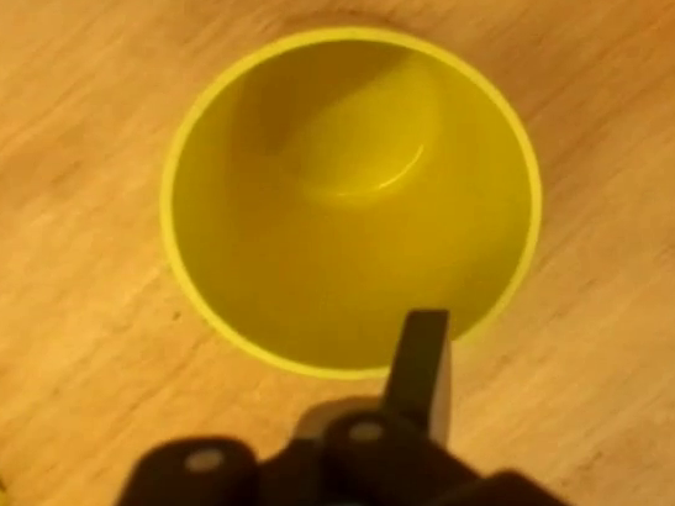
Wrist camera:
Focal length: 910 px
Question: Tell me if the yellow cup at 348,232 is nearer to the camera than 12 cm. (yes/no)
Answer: No.

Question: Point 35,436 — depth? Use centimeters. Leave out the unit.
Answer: 30.7

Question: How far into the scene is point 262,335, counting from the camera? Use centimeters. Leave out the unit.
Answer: 20.4

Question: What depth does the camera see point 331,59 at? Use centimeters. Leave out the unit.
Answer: 25.9

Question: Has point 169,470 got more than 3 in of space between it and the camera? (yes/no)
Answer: Yes.

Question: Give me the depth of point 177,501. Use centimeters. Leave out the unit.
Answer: 10.6

